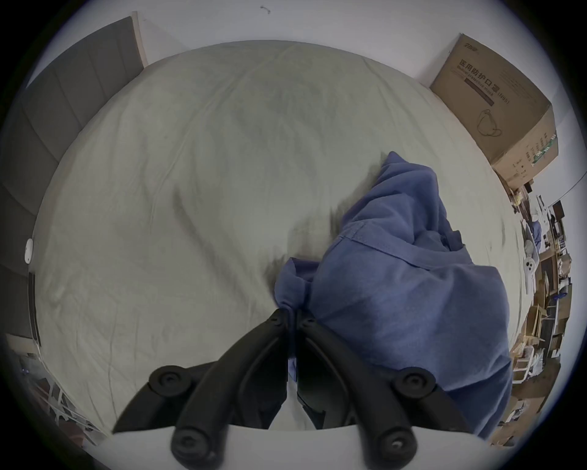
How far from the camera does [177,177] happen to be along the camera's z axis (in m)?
0.138

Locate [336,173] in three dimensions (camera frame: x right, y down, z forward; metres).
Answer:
(0.042, -0.061, 0.160)

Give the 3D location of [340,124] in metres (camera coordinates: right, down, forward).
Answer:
(0.060, -0.144, 0.191)

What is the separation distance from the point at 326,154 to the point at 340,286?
0.450 feet

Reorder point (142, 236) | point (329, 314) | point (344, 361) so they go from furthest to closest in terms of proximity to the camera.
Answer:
point (142, 236) → point (329, 314) → point (344, 361)

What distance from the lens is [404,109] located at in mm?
259

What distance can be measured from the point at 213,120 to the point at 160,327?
8.89 inches

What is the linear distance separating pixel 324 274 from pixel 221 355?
0.311ft

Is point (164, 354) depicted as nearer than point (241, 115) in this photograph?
Yes

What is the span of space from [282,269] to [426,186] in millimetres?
155

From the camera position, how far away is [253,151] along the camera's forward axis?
157mm

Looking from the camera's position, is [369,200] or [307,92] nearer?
[369,200]

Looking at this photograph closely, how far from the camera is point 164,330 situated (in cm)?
9.6

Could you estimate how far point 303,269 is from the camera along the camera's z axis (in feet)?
0.391

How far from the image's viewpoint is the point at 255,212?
0.137 metres

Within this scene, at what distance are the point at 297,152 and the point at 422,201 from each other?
134 millimetres

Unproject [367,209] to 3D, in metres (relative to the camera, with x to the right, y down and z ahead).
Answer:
(0.057, -0.020, 0.126)

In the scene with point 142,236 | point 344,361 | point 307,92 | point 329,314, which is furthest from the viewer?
point 307,92

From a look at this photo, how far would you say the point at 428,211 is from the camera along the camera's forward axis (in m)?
0.137

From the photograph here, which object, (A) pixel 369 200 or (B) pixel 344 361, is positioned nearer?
(B) pixel 344 361

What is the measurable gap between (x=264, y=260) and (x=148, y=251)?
102 mm

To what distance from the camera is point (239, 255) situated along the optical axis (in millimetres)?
125

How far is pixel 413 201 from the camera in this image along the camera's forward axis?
0.137 meters
